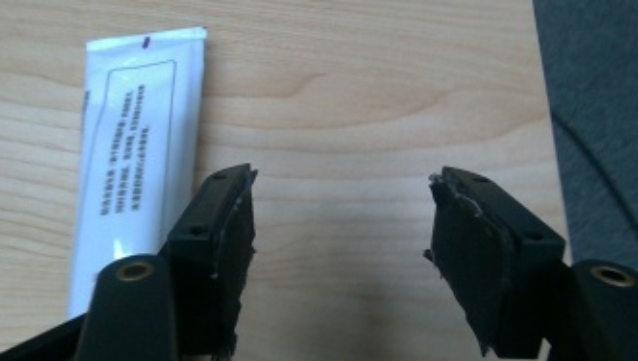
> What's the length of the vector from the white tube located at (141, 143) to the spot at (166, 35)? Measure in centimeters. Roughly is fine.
5 centimeters
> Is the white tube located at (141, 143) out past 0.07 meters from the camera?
yes
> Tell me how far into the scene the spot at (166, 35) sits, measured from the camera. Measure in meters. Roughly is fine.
0.16 meters
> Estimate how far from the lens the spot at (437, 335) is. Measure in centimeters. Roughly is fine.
13 centimeters
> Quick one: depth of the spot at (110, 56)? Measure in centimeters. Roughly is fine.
15 centimeters
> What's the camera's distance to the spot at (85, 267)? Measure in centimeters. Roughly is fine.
11 centimeters
